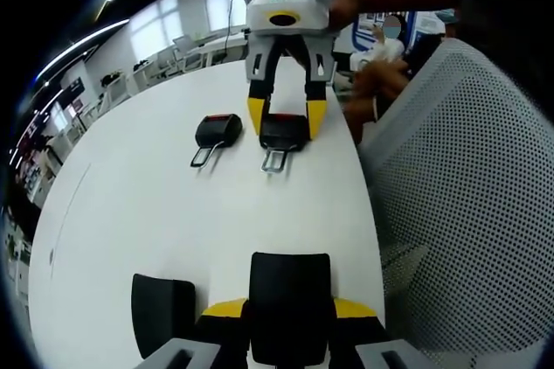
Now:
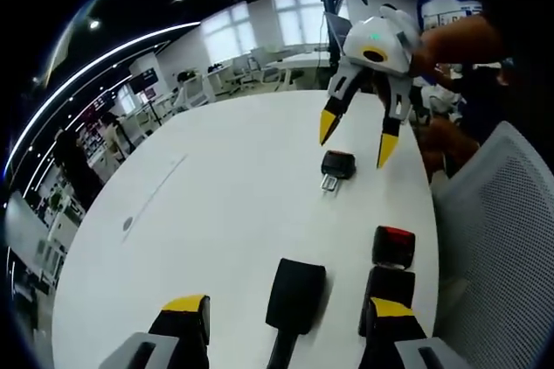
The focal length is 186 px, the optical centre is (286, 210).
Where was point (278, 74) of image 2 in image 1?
[200, 60]
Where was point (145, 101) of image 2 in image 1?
[73, 115]
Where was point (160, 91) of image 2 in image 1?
[87, 100]
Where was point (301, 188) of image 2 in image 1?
[174, 173]
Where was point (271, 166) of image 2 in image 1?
[151, 155]
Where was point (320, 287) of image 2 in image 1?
[181, 308]
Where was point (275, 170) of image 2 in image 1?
[153, 159]
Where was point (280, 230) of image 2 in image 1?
[149, 232]
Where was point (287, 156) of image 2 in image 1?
[169, 139]
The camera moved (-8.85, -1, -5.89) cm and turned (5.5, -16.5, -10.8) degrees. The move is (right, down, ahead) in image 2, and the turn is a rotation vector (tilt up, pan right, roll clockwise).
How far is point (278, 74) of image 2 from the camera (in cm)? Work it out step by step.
Same point in image 1: (200, 60)
Lens distortion: too large to triangulate
Estimated depth ~ 170.2 cm
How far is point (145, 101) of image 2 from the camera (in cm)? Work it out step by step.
Same point in image 1: (73, 115)
Lens distortion: too large to triangulate
Estimated depth ~ 195.7 cm
